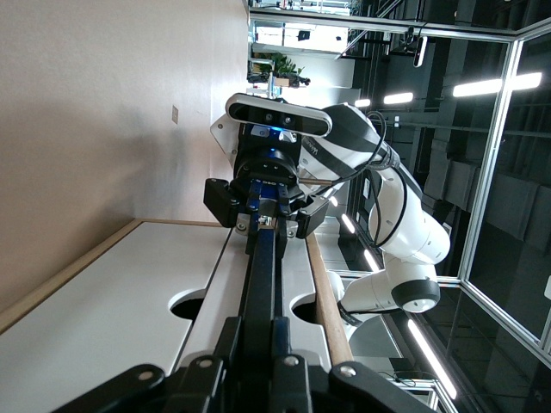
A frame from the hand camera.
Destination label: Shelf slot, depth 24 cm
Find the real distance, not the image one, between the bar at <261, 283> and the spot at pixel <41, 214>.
~16.7 cm
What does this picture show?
A black gripper points at a white surface with round holes, with a white robot arm and a metal-framed enclosure behind it.
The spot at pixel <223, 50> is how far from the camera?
~89.7 cm
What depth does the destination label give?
The label gives a depth of 24 cm.
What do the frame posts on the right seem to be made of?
Metal, probably aluminium
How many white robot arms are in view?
One
